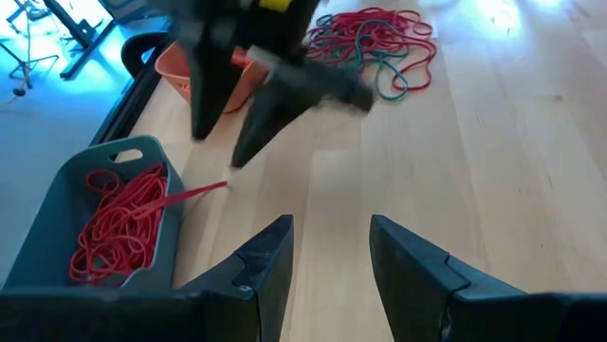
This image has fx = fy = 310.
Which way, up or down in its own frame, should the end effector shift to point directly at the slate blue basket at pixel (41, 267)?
Shift down.
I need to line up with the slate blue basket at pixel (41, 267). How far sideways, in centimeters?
22.2 centimeters to the left, roughly.
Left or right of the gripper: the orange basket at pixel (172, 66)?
For the orange basket at pixel (172, 66), it's left.
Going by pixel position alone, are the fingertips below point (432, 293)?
No.
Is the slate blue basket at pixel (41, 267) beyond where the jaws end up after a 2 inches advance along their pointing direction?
Yes
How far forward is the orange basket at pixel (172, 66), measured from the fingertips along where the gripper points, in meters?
About 0.284 meters.
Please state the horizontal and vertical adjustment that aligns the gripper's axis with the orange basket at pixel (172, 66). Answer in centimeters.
The gripper should go 16.9 centimeters to the left and 5.1 centimeters up.
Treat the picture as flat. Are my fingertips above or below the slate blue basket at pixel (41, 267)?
The fingertips appear above the slate blue basket at pixel (41, 267) in the picture.
